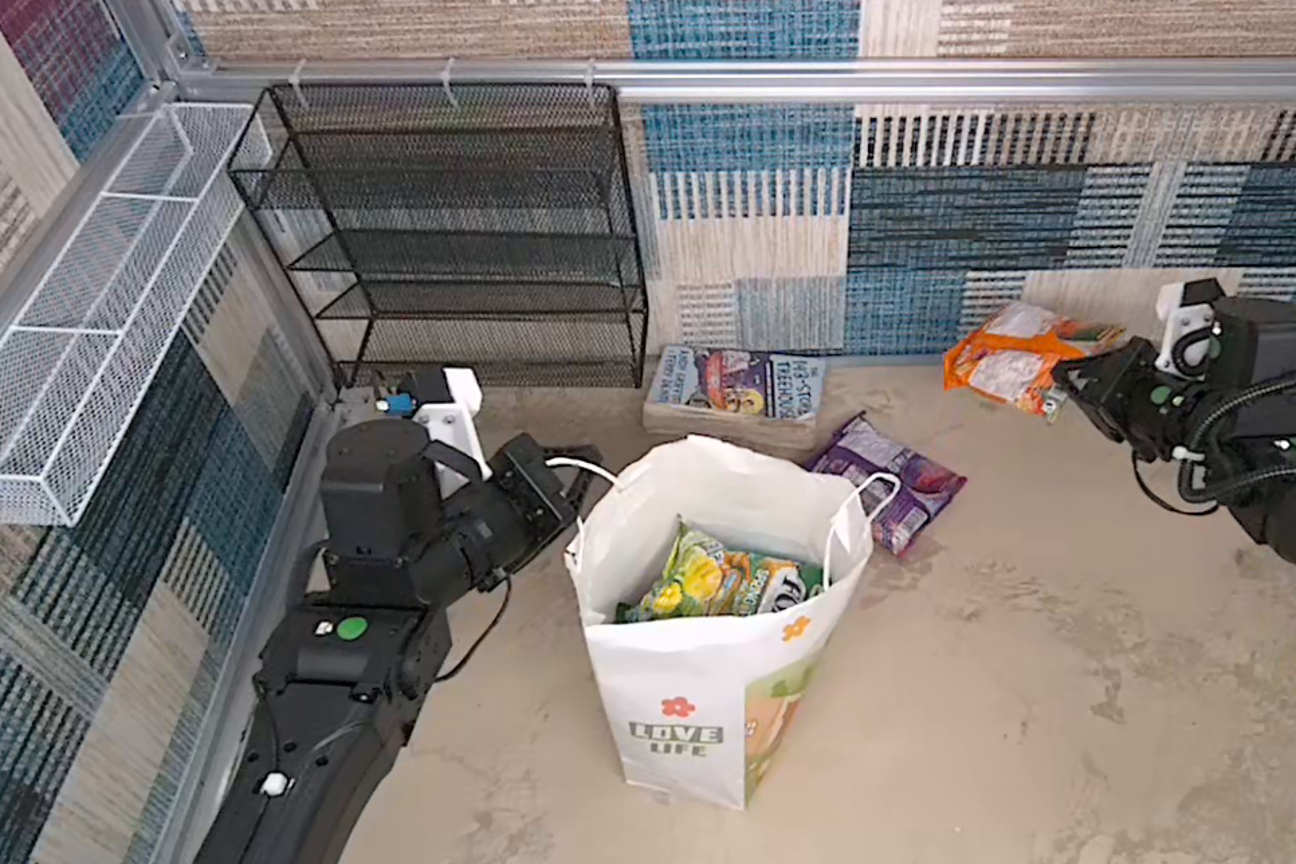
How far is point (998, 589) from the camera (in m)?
1.043
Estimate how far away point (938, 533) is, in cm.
107.7
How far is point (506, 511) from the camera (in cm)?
66.3
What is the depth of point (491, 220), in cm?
111.8
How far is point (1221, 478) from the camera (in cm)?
69.3
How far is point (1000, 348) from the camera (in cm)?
96.5
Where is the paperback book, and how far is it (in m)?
(750, 384), 1.193 m
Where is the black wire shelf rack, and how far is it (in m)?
(395, 196), 1.076 m
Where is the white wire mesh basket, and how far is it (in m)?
(141, 238), 0.861 m
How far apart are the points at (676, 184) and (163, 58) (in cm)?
48.6
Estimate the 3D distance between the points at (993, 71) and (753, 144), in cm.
25.0
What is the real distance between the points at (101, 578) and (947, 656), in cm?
75.1
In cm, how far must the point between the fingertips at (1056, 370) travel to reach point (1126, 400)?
10.4
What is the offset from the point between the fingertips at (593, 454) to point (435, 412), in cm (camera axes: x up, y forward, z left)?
2.8, -7.7, 9.3
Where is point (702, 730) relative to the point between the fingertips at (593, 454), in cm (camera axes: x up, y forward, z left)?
-21.6, 3.2, -7.9
